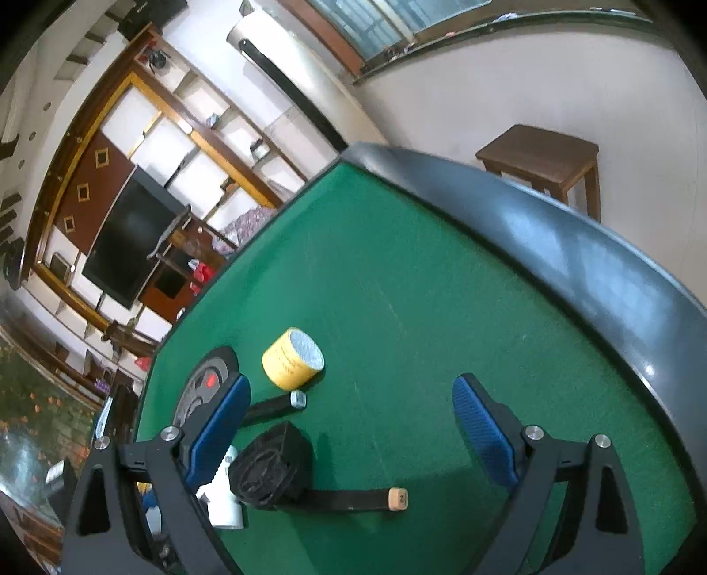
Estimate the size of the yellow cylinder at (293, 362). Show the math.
Real size ≈ 3.9 cm
Opposite edges: (276, 340), (308, 380)
Apparent size = √((308 - 276)² + (380 - 340)²) = 51 px
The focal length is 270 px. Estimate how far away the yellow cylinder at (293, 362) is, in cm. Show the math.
Depth = focal length · real size / apparent size = 270 · 3.9 / 51 = 20.6 cm
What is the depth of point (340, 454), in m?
0.154
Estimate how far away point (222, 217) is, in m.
2.037
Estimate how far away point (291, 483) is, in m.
0.129
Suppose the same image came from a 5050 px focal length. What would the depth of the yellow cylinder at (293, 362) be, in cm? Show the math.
Depth = focal length · real size / apparent size = 5050 · 3.9 / 51 = 386.2 cm
